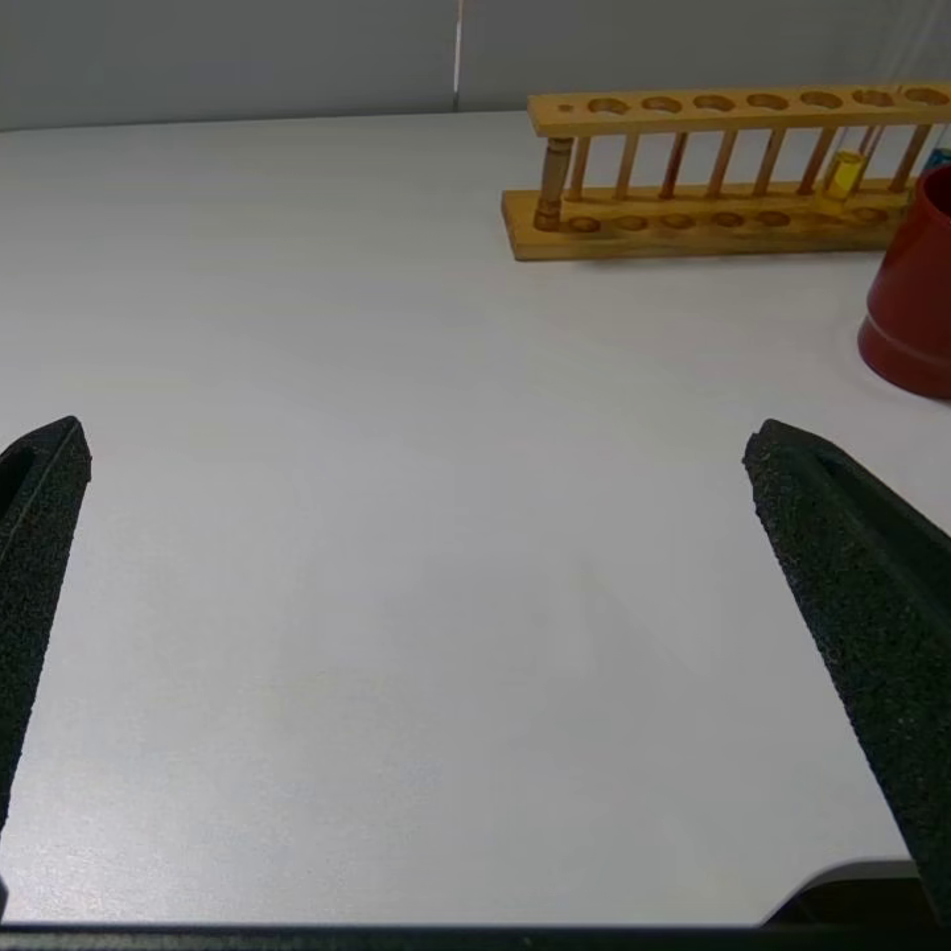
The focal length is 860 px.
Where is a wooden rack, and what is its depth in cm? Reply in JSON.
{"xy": [719, 215], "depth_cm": 43.7}
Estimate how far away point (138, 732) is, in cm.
26.1
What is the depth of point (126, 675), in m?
0.275
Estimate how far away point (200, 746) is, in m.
0.257
